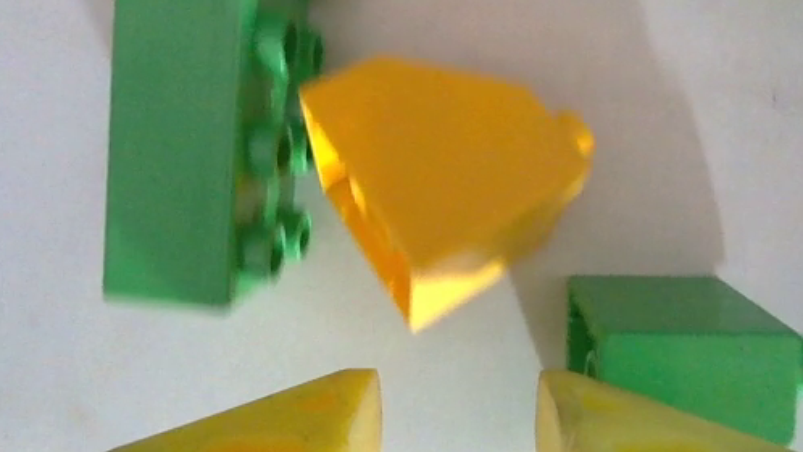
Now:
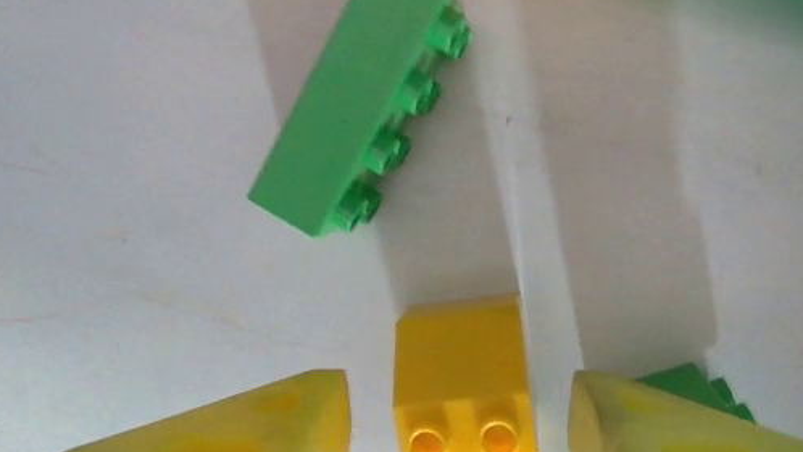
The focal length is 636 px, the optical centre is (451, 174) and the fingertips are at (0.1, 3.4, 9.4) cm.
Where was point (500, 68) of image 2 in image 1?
[401, 7]
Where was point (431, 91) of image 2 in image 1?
[305, 43]
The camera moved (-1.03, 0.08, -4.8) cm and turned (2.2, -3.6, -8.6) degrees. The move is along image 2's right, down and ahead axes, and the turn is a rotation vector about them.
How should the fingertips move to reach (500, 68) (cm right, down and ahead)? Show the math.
Match in image 1: (401, 7)
Lens distortion: small
With the camera's turn undone = (401, 7) rotated by (-2.2, 3.6, 8.6) degrees = (465, 31)
Parallax in y = 31 − 68 = -37 px
Pixels from centre = 31 − 174 = -143 px
Depth = (focal length × move down − pixels from centre × move ahead) ÷ parallax = (636 × 0.08 − (-143) × (-4.8)) ÷ (-37) = (50.88 − 686.4) ÷ (-37) = -635.52 ÷ (-37) = 17.2 cm
Right of the camera = (x − centre x) × depth ÷ focal length = (500 − 451) × 17.2 ÷ 636 = 1.3 cm
Down from the camera = (y − centre y) × depth ÷ focal length = (68 − 174) × 17.2 ÷ 636 = -2.9 cm
Offset = (right, down, depth) − fingertips = (1.3, -2.9, 17.2) − (0.1, 3.4, 9.4) = (1.2, -6.3, 7.8) cm
Is that point where the fingertips would close? no
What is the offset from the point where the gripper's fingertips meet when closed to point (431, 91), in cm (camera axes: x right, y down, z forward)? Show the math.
Match in image 1: (305, 43)
Lens distortion: small
With the camera's turn undone = (305, 43) rotated by (-2.2, 3.6, 8.6) degrees = (366, 53)
Parallax in x = 366 − 431 = -65 px
Pixels from centre = 366 − 451 = -85 px
Depth = (focal length × move right − pixels from centre × move ahead) ÷ parallax = (636 × (-1.03) − (-85) × (-4.8)) ÷ (-65) = (-655.08 − 408) ÷ (-65) = -1063.08 ÷ (-65) = 16.4 cm
Right of the camera = (x − centre x) × depth ÷ focal length = (431 − 451) × 16.4 ÷ 636 = -0.5 cm
Down from the camera = (y − centre y) × depth ÷ focal length = (91 − 174) × 16.4 ÷ 636 = -2.1 cm
Offset = (right, down, depth) − fingertips = (-0.5, -2.1, 16.4) − (0.1, 3.4, 9.4) = (-0.6, -5.5, 7.0) cm
Is that point where the fingertips would close? no
